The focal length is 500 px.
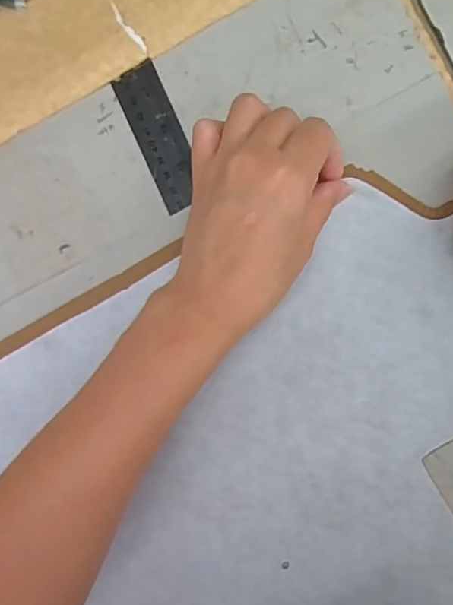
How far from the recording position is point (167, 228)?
315 millimetres

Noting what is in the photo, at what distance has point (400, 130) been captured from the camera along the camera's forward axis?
12.10 inches

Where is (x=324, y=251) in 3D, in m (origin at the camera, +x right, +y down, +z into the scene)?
(0.060, -0.030, 0.301)

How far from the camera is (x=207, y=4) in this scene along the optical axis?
0.32 m

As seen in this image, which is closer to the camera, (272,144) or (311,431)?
(272,144)

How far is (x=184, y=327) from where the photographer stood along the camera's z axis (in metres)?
0.24

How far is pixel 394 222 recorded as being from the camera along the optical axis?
0.30 meters

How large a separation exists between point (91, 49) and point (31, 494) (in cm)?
25.4

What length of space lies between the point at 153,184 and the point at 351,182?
12.2 centimetres

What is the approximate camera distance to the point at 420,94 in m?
0.31

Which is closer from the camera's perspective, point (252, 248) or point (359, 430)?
point (252, 248)

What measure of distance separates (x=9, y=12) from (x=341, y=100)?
209mm

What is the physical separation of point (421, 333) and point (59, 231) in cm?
23.1

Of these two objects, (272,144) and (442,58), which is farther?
(442,58)

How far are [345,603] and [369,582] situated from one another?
0.02 m

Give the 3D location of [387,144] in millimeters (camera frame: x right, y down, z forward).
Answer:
(100, -96, 307)

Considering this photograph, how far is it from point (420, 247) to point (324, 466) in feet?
0.48

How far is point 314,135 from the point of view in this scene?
0.831ft

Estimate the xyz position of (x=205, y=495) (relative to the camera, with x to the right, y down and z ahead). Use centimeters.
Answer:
(-1.2, 11.8, 29.9)

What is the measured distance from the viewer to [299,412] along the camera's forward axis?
298 mm

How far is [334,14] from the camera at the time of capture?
312 millimetres
